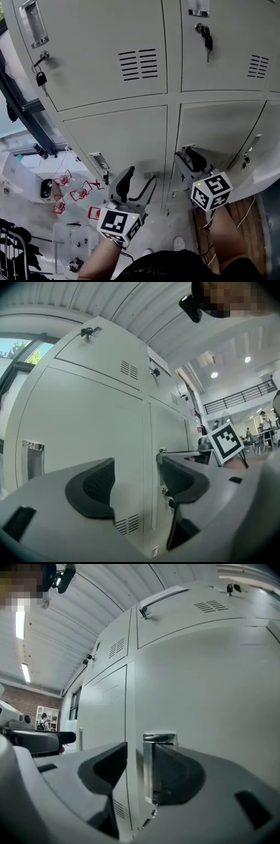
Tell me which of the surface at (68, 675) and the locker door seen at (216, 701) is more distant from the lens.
surface at (68, 675)
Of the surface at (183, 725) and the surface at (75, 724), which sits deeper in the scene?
surface at (75, 724)
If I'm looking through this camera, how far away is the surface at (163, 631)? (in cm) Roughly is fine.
14
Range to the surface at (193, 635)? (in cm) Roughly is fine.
10
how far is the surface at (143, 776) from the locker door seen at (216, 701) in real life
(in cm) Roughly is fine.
14
